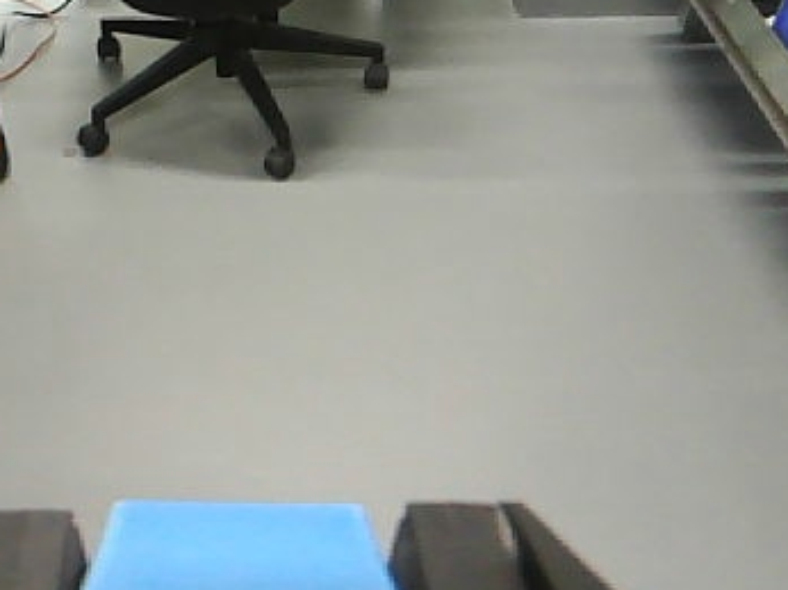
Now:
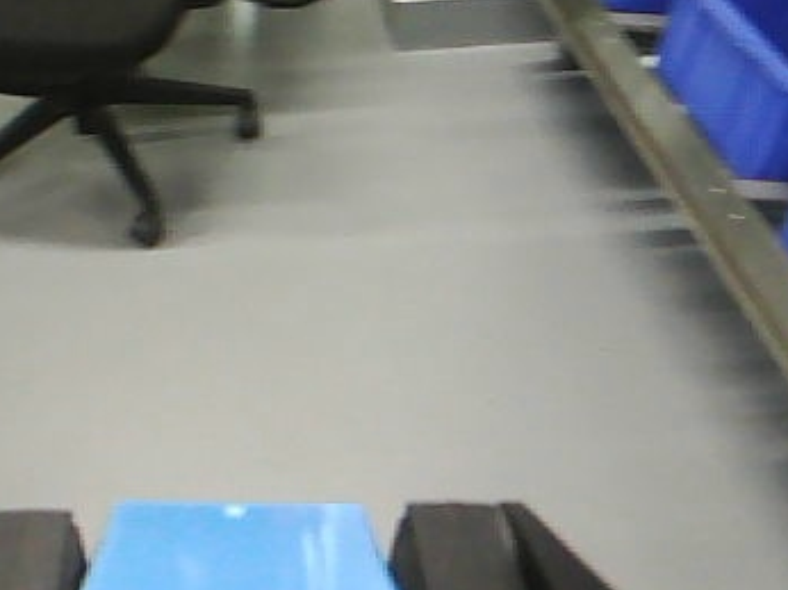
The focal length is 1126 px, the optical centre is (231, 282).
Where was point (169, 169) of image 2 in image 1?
[300, 113]
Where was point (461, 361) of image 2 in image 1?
[567, 292]
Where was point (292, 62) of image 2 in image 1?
[420, 23]
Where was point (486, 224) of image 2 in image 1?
[599, 175]
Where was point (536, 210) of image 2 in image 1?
[649, 165]
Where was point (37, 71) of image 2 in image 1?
[192, 6]
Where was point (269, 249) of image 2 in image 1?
[391, 186]
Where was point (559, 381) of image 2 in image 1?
[660, 316]
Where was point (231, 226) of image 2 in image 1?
[355, 165]
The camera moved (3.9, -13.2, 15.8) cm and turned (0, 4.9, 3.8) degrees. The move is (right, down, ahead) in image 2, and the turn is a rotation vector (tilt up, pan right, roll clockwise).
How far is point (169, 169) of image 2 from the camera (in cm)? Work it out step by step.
In image 1: (300, 113)
Lens distortion: small
With the camera's turn undone = (300, 113) rotated by (0, -4.9, -3.8) degrees = (192, 112)
Shift in y = 112 - 169 = -57 px
Pixels from centre = 112 - 282 = -170 px
Depth = (focal length * move down - pixels from centre * move ahead) / shift = (1126 * (-13.2) - (-170) * 15.8) / (-57) = (-14863.2 - (-2686)) / (-57) = -12177.2 / (-57) = 213.6 cm
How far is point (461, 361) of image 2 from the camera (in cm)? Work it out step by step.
In image 1: (567, 292)
Lens distortion: small
With the camera's turn undone = (567, 292) rotated by (0, -4.9, -3.8) degrees = (464, 273)
Shift in y = 273 - 361 = -88 px
Pixels from centre = 273 - 282 = -9 px
Depth = (focal length * move down - pixels from centre * move ahead) / shift = (1126 * (-13.2) - (-9) * 15.8) / (-88) = (-14863.2 - (-142.2)) / (-88) = -14721 / (-88) = 167.3 cm
